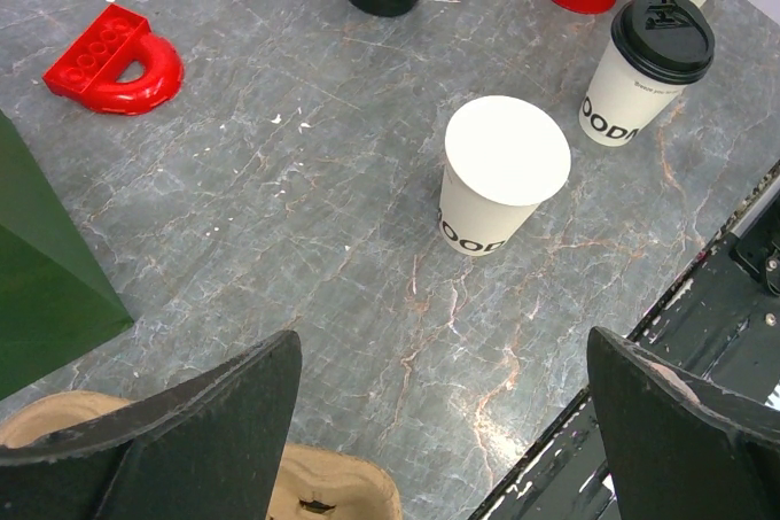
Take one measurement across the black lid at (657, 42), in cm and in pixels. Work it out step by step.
True size ≈ 8.6 cm
Edges: (614, 42), (714, 42)
Apparent size = 714 − 614 = 100 px
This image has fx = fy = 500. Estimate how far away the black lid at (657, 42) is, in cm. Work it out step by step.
Distance from the camera = focal length × true size / apparent size = 500 × 8.6 / 100 = 43.0 cm
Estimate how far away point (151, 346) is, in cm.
35.1
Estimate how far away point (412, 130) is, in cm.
46.7
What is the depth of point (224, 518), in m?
0.097
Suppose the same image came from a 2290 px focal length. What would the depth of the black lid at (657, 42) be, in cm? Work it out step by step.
Distance from the camera = focal length × true size / apparent size = 2290 × 8.6 / 100 = 196.9 cm
